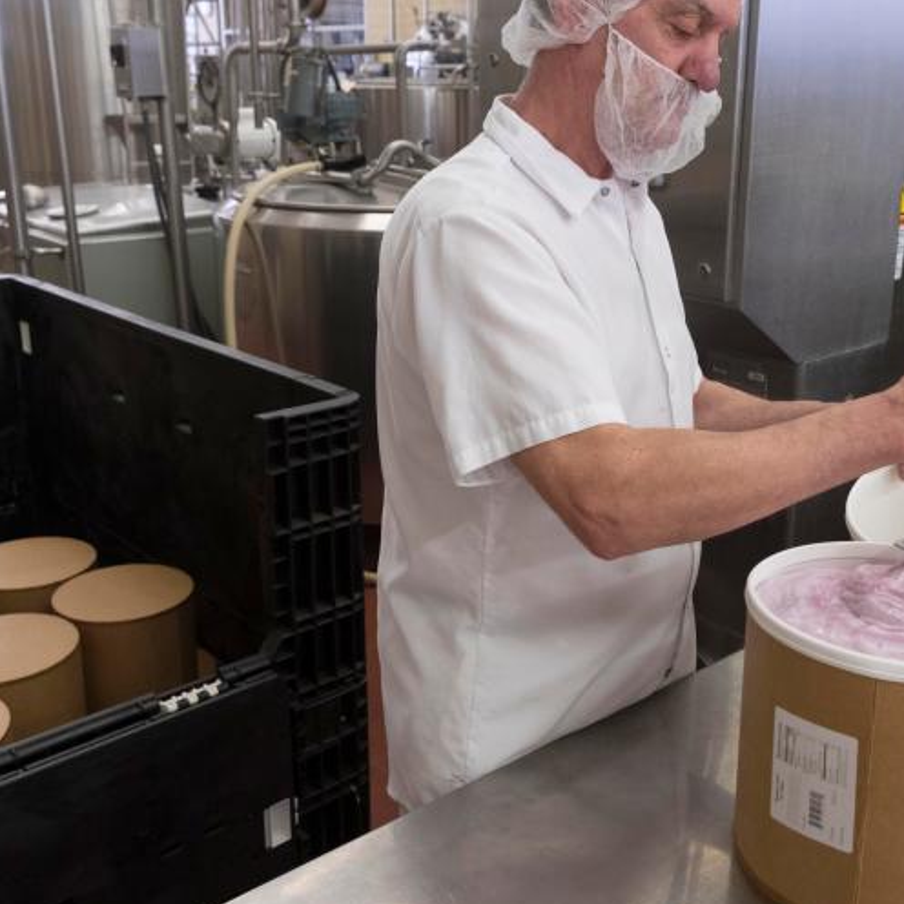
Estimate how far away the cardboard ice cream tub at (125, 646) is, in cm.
151.2
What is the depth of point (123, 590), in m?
1.55
